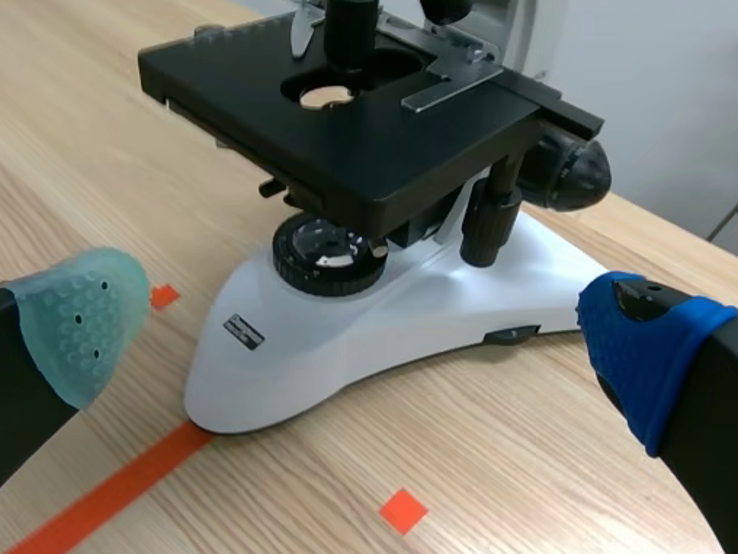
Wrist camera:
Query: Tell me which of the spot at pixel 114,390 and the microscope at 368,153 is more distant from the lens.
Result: the spot at pixel 114,390
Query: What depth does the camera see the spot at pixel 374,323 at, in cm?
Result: about 32 cm
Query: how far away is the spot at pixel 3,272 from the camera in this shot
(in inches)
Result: about 16 in
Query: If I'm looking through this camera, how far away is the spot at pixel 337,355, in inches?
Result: about 12 in
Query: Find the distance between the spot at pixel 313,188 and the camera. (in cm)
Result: about 21 cm
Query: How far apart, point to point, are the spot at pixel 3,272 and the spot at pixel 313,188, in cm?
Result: about 30 cm
